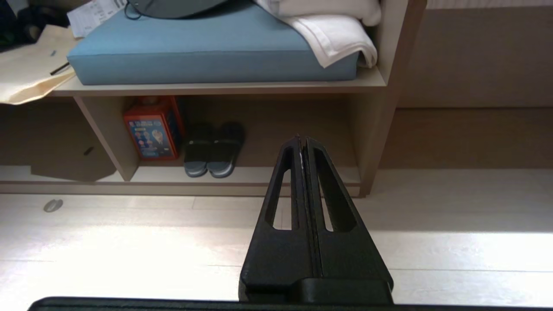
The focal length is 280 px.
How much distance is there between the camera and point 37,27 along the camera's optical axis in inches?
37.49

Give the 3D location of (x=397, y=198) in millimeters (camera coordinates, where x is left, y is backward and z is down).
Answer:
(-406, -953, 140)

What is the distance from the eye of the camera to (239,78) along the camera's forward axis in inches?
27.81

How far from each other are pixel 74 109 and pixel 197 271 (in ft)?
3.282

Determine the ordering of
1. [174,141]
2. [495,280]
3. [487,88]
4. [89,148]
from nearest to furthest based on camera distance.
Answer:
[495,280]
[174,141]
[89,148]
[487,88]

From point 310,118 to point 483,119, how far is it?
758 millimetres

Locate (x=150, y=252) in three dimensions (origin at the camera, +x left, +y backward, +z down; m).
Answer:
(0.386, -0.847, 0.286)

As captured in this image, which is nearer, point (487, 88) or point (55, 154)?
point (55, 154)

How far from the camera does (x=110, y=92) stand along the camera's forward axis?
71.7cm

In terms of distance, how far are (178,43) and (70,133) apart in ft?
2.608

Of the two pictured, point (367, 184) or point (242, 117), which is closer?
point (367, 184)

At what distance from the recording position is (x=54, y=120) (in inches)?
47.81

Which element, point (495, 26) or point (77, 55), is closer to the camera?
point (77, 55)

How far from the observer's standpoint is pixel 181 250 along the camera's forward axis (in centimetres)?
84.8

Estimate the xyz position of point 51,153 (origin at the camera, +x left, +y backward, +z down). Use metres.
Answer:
(0.874, -1.076, -0.016)

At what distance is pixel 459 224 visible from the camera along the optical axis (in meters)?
0.875

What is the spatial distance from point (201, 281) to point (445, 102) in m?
1.243

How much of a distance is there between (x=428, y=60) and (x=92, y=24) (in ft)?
4.197

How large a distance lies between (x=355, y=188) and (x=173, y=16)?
0.749m

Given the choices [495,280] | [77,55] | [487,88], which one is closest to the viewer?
[77,55]

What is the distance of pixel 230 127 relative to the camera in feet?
3.621

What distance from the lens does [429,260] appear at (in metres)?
0.799

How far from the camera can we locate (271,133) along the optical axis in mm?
1107
